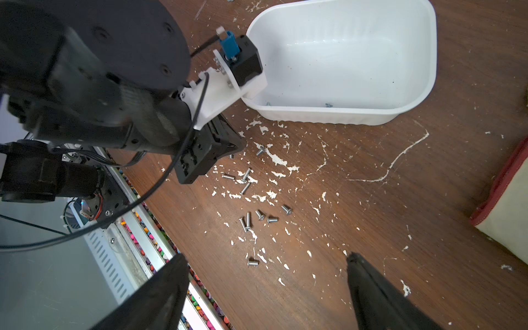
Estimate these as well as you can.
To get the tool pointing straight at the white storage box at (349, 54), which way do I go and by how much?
Roughly 13.4 centimetres right and 9.8 centimetres up.
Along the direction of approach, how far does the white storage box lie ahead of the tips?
28.0 centimetres.
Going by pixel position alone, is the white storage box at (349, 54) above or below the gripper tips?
The white storage box at (349, 54) appears above the gripper tips in the image.
